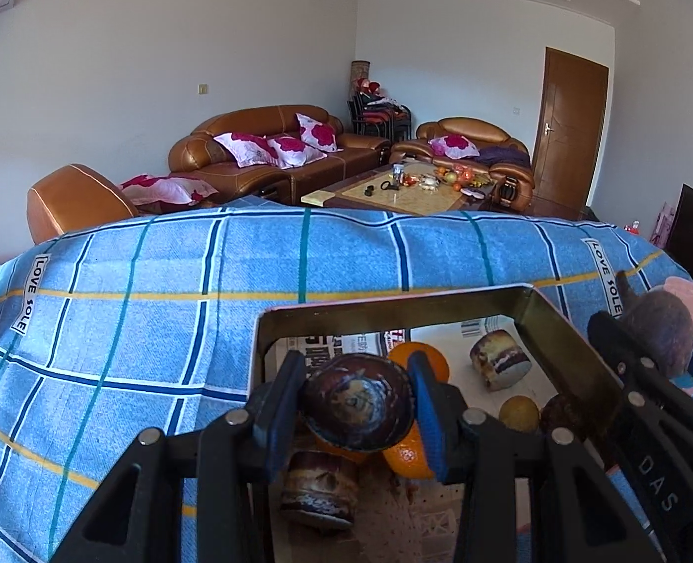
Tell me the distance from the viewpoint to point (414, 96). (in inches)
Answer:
136.1in
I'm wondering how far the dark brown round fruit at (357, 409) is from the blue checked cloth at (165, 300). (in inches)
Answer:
7.6in
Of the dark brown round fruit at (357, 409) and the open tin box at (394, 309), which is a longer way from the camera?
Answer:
the open tin box
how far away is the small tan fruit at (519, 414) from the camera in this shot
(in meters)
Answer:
0.139m
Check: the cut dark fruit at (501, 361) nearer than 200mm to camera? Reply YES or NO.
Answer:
YES
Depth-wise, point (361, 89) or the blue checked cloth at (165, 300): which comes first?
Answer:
the blue checked cloth at (165, 300)
